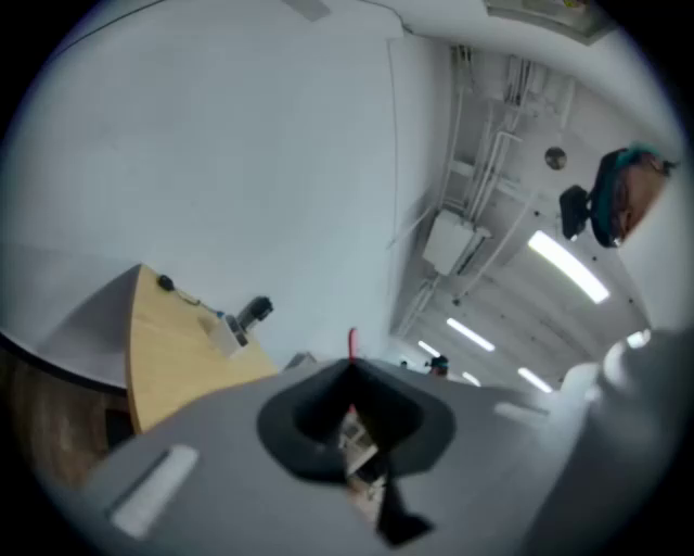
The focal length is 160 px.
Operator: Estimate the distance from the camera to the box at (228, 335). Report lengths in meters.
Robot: Approximately 0.42 m.
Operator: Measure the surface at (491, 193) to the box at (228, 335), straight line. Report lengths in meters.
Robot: Approximately 2.61 m.
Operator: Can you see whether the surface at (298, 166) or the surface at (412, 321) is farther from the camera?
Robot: The surface at (412, 321).
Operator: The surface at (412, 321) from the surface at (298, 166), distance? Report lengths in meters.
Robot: Approximately 5.11 m.
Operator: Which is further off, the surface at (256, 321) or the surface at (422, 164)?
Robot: The surface at (422, 164).
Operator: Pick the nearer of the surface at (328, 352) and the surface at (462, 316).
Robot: The surface at (328, 352).
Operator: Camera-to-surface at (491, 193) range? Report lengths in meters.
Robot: Approximately 1.46 m.
